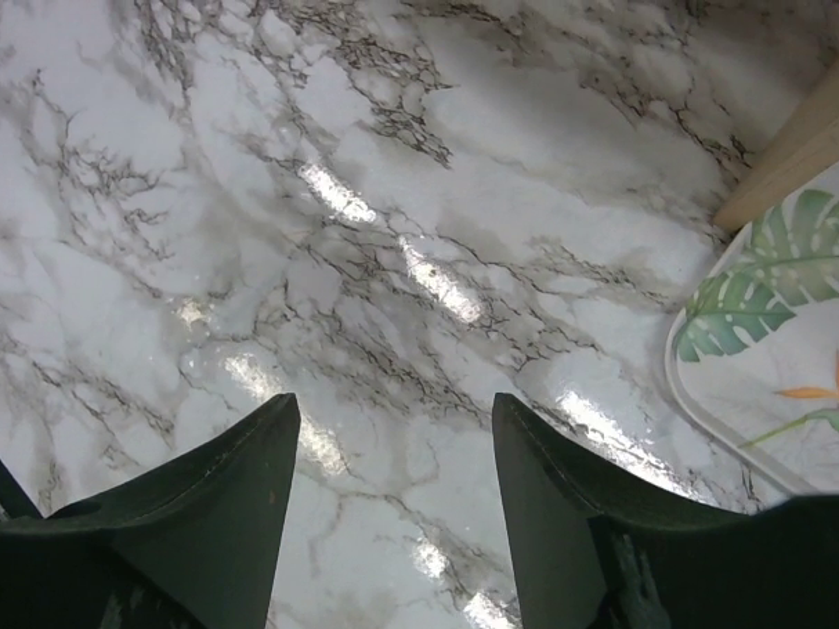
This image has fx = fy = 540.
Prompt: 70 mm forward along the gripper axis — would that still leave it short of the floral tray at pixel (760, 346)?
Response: Yes.

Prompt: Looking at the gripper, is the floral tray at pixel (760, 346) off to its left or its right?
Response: Right.

